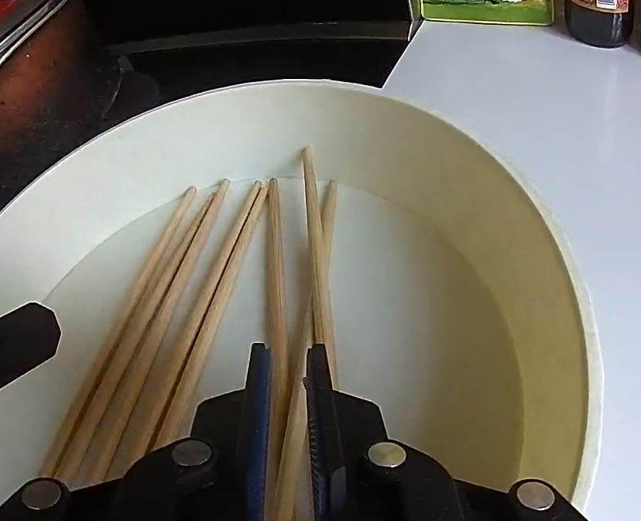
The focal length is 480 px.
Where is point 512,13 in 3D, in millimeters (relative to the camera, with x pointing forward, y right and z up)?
(361, 175, 219)

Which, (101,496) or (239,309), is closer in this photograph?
(101,496)

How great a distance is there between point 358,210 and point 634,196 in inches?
6.45

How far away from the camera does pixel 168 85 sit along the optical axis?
448 millimetres

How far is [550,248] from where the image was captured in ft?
0.438

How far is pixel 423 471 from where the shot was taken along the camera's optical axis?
77 millimetres

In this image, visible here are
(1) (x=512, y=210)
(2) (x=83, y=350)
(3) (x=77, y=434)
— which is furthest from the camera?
(2) (x=83, y=350)

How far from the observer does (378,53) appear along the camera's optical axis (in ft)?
1.259

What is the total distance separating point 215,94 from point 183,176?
5.8 cm

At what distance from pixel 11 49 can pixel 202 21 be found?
30.2 centimetres

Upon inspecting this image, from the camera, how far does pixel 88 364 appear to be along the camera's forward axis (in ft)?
0.709

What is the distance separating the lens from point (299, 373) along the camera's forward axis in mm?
184

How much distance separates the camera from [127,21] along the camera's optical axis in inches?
20.39

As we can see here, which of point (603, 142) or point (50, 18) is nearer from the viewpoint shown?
point (50, 18)

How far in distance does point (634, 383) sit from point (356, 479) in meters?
0.163

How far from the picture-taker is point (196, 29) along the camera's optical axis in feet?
1.604

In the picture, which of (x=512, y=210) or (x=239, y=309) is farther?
(x=239, y=309)

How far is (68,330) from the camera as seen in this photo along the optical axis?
9.21 inches

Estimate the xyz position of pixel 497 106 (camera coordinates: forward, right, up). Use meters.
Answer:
(0.304, 0.124, 0.106)

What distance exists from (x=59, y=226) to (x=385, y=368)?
201 millimetres

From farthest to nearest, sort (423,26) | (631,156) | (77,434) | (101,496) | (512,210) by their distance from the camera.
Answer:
(423,26) > (631,156) > (77,434) > (512,210) > (101,496)

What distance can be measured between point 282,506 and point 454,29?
0.400 meters

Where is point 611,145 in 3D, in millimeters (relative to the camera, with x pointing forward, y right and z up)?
(258, 187, 72)
